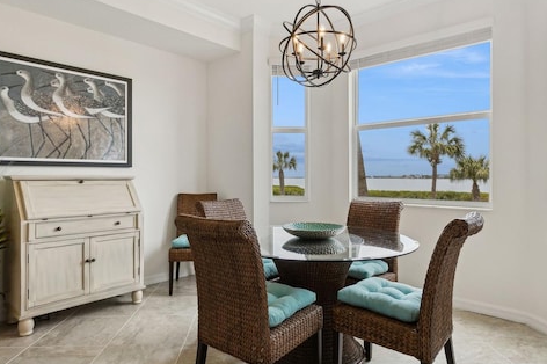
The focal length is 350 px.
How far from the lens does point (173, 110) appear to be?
382cm

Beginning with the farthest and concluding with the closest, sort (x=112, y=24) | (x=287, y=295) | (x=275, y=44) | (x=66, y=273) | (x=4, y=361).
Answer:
1. (x=275, y=44)
2. (x=112, y=24)
3. (x=66, y=273)
4. (x=4, y=361)
5. (x=287, y=295)

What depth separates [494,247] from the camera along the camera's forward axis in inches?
112

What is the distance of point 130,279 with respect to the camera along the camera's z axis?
298cm

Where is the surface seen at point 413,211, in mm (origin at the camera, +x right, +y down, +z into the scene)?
(1310, 276, 3263)

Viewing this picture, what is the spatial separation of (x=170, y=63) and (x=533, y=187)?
3574 mm

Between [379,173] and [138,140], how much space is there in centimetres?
252

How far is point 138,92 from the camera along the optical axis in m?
3.53

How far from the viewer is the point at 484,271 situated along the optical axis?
9.47 ft

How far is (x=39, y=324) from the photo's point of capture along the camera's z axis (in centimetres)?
263

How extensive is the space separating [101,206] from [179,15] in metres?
1.88

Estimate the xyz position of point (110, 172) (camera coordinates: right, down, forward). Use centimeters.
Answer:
(-158, -10, 332)

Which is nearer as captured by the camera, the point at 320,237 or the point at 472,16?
the point at 320,237

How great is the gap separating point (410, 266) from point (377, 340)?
1.87 meters

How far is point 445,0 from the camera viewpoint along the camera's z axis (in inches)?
120

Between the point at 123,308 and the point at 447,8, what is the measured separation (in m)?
3.86

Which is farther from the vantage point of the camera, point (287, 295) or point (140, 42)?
point (140, 42)

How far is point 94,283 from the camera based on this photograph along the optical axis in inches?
108

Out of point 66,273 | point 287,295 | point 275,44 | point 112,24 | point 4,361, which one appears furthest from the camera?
point 275,44

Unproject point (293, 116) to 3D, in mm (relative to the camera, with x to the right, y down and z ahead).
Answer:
(231, -754, 3959)

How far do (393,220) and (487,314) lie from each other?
1.17m

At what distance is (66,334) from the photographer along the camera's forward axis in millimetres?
2470
